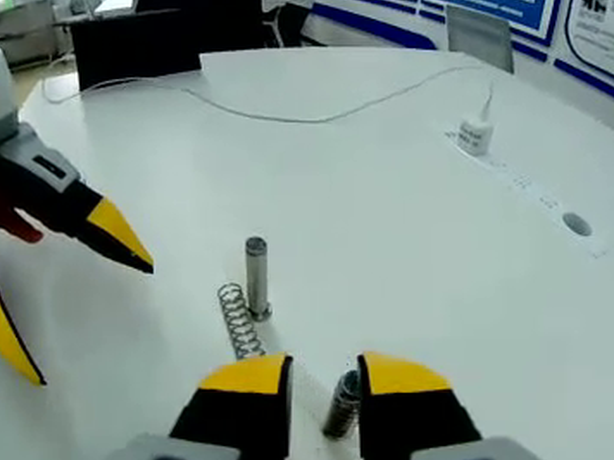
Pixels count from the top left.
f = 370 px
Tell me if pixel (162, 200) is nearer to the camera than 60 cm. Yes.
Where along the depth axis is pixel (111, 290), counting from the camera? 21.7 cm.
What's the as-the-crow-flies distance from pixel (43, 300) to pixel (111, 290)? 5.3 cm.
